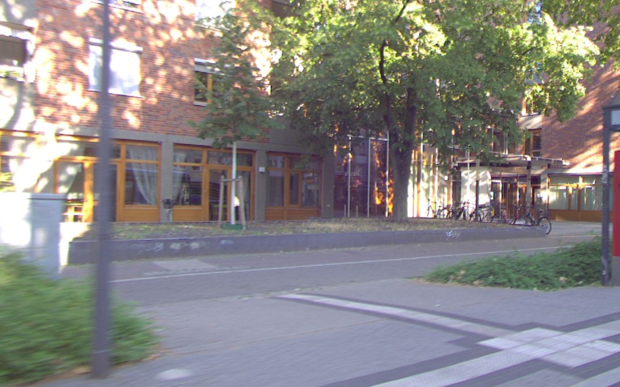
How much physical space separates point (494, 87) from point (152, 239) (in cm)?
1217

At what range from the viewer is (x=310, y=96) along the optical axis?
2327cm

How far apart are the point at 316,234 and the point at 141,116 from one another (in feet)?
33.5

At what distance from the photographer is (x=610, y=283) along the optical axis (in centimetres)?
753

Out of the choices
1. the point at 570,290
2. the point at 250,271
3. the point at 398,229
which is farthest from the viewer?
the point at 398,229

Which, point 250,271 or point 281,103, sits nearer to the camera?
point 250,271

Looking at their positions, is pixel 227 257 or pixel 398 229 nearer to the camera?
pixel 227 257

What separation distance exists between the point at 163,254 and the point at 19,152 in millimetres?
9996

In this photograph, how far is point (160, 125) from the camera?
21.7m

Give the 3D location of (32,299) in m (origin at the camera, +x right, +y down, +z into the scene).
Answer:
(-2.52, 0.94, 5.41)

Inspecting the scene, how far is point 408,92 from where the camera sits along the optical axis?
21.4 metres

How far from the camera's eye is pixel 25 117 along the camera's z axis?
63.5 feet

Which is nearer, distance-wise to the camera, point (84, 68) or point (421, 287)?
point (421, 287)

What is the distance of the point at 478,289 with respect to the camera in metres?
7.36

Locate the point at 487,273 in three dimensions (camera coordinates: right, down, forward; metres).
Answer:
(2.76, 1.20, 8.35)

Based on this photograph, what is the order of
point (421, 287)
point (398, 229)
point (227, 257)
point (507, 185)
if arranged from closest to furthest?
1. point (421, 287)
2. point (227, 257)
3. point (398, 229)
4. point (507, 185)

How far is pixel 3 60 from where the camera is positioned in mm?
20797

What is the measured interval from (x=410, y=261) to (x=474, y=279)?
11.6ft

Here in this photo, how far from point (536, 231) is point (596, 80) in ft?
63.6

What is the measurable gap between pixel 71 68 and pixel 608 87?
2936 centimetres

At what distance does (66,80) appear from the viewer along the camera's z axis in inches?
788

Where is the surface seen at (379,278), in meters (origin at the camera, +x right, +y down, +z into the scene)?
(1.21, 1.41, 9.39)

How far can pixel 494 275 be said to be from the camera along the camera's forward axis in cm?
805
